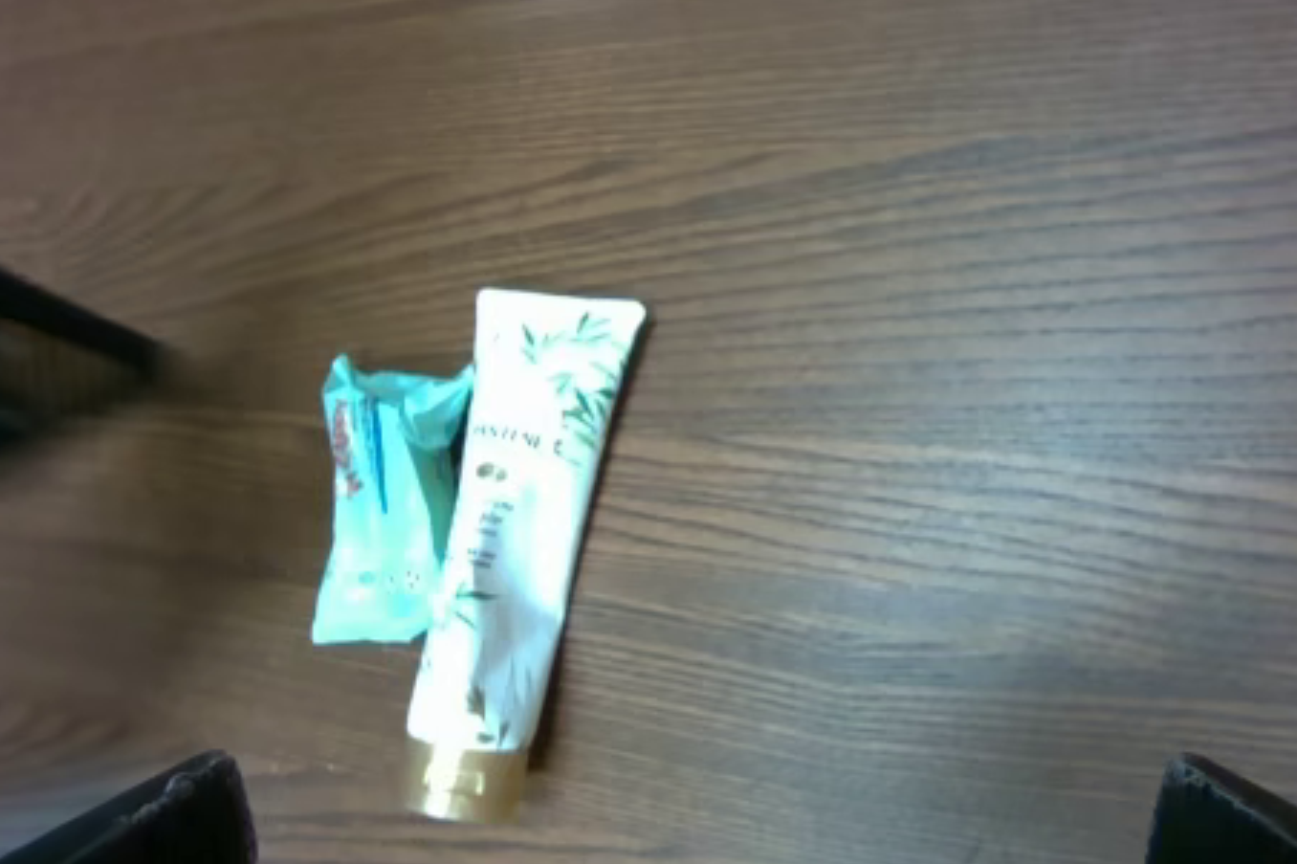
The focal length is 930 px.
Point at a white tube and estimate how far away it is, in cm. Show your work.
Location: (552, 340)
Opposite edges: (475, 818), (563, 297)
Size in the image = sqrt((563 - 475)**2 + (818 - 297)**2) = 528 px
Actual size ~ 20.8 cm
Depth = focal length * actual size / size in the image = 930 * 20.8 / 528 = 36.6 cm
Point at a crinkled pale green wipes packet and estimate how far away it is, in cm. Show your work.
Location: (394, 411)
Opposite edges: (374, 638), (398, 375)
Size in the image = sqrt((398 - 374)**2 + (638 - 375)**2) = 264 px
Actual size ~ 11.4 cm
Depth = focal length * actual size / size in the image = 930 * 11.4 / 264 = 40.2 cm
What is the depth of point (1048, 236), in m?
0.346
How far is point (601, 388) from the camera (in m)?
0.377
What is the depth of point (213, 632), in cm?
45.8
